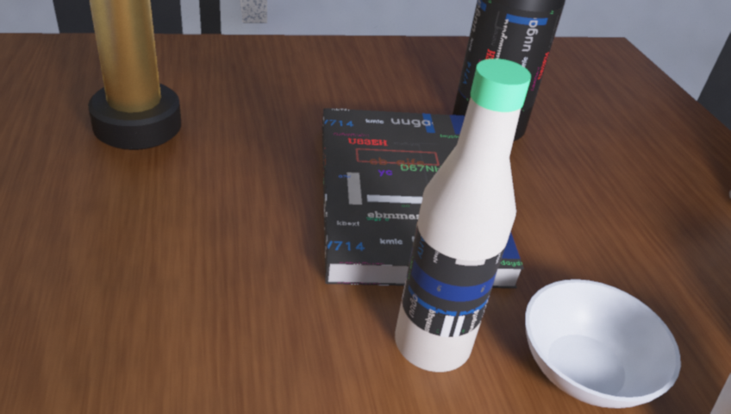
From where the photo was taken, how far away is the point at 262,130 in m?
0.70

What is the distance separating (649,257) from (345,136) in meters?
0.32

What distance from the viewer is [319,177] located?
648mm

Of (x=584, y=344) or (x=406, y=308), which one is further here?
(x=584, y=344)

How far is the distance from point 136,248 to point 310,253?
14.6 centimetres

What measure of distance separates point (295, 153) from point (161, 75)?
21.9 centimetres

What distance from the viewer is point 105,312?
49.0 cm

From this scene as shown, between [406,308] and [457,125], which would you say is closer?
[406,308]

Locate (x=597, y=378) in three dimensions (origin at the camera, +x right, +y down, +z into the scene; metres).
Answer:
(0.174, 0.128, 0.485)

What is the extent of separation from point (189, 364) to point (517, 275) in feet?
0.90

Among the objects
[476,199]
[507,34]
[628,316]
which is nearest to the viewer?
[476,199]

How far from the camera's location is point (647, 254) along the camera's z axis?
60.8 centimetres

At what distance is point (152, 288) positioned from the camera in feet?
1.69

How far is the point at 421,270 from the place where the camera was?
0.43m

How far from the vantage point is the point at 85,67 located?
2.517 ft

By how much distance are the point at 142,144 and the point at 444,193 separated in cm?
37.4

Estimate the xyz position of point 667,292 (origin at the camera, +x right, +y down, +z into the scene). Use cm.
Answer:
(26.6, 7.6, 57.0)

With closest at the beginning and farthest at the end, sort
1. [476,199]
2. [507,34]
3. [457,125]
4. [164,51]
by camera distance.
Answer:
[476,199], [507,34], [457,125], [164,51]

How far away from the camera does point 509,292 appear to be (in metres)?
0.55

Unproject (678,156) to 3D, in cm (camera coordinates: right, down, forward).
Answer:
(36.3, -5.8, 74.9)

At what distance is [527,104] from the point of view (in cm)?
71.2

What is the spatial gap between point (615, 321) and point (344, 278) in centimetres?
21.9

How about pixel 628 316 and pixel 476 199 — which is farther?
pixel 628 316
